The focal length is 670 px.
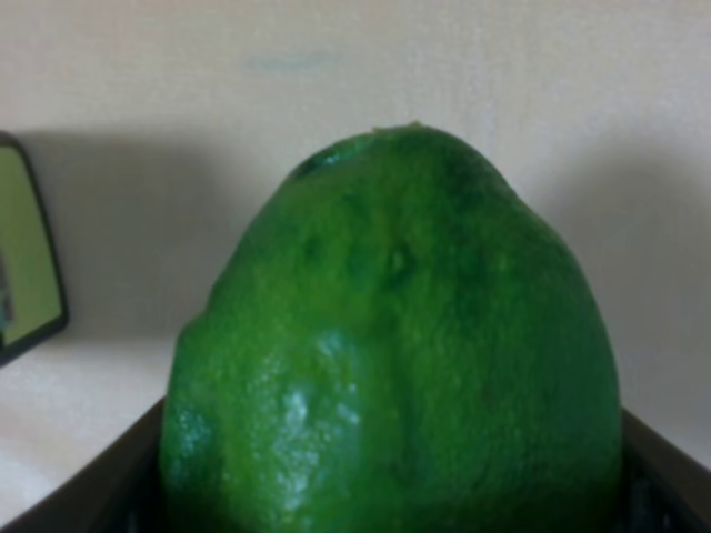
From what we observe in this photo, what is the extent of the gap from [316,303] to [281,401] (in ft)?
0.038

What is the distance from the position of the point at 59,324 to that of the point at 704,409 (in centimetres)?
19.5

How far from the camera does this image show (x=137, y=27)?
0.638 feet

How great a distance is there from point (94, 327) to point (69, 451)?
0.140 feet

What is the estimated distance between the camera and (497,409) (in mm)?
76

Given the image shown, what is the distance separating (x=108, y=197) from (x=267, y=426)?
0.148m

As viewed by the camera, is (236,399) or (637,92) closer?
(236,399)

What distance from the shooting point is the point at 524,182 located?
19.6cm

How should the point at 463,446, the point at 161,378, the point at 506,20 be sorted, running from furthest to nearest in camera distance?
the point at 161,378 → the point at 506,20 → the point at 463,446

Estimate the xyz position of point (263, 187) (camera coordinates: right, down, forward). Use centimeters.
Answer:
(-2.7, -2.5, 20.0)

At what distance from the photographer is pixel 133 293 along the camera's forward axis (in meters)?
0.207

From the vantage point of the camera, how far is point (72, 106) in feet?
0.653

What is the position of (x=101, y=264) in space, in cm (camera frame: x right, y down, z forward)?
(-7.7, -0.2, 20.6)

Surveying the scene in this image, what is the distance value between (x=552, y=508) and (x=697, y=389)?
5.77 inches

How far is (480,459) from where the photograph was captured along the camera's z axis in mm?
75

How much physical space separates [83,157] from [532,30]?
0.135 meters

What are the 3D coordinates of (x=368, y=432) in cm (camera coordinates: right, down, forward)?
(0.2, 1.7, 7.2)

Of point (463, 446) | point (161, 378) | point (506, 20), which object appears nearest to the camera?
point (463, 446)

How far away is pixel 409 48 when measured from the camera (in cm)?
19.1

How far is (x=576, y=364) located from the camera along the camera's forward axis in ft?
0.270

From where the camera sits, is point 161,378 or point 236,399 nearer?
point 236,399

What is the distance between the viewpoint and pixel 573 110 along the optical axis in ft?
0.629
